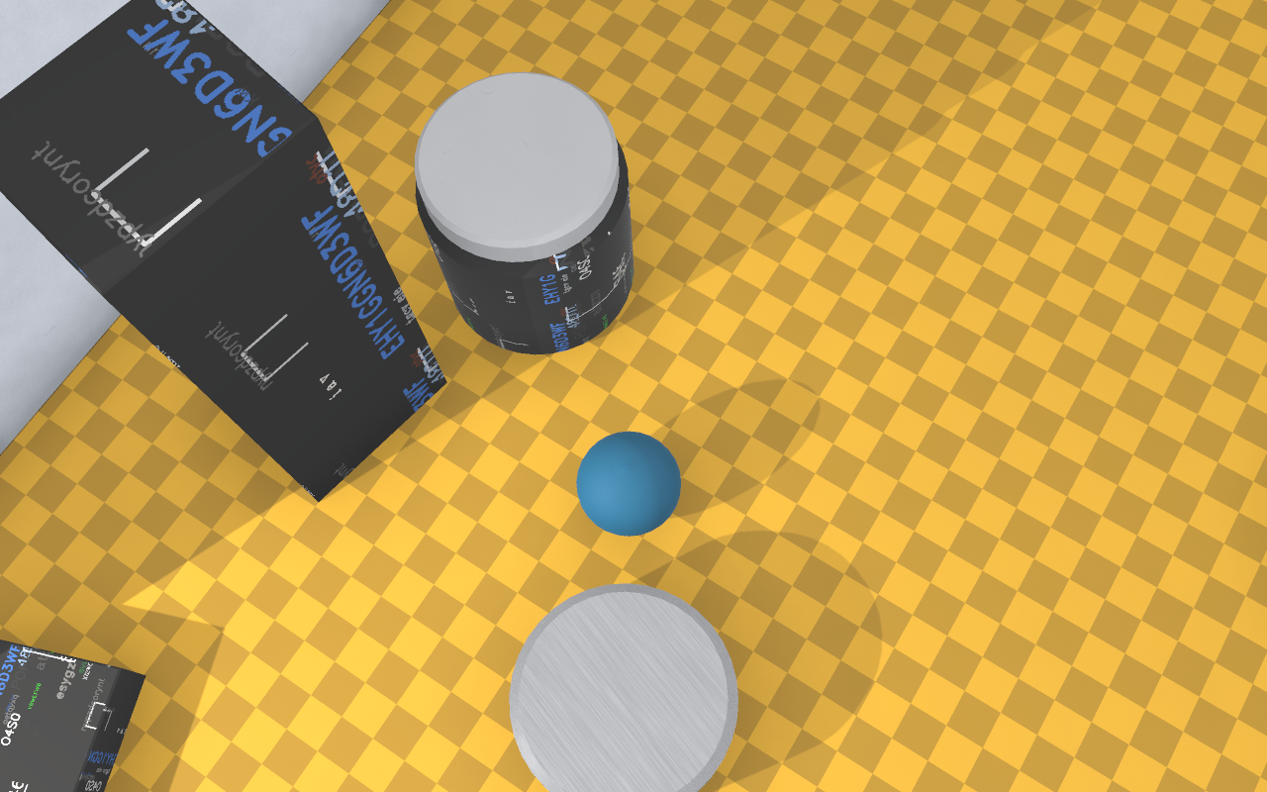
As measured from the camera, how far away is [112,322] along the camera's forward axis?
20.97 inches

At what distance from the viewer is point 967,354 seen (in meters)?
0.507

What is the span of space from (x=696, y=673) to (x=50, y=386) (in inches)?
12.45

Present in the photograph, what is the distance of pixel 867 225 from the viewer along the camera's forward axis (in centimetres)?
53.1

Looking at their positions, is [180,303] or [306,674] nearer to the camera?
[180,303]

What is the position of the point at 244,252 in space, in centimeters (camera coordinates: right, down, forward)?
(-11.3, -4.2, 33.7)

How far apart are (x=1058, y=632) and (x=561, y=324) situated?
0.236m

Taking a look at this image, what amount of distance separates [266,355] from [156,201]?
0.267ft

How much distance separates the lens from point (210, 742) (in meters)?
0.458

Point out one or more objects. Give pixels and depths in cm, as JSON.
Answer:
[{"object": "jar", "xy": [528, 211], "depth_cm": 42.5}, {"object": "can", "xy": [624, 694], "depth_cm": 42.6}]

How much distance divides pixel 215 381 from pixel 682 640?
19.0cm

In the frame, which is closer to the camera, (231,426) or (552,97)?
(552,97)

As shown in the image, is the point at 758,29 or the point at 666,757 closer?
the point at 666,757

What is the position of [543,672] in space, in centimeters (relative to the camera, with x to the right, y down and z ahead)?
(-3.3, 10.3, 43.0)

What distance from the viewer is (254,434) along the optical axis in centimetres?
41.2

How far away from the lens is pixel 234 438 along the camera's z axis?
1.651 ft

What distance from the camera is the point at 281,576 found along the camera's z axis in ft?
1.578

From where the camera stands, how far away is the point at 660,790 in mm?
414
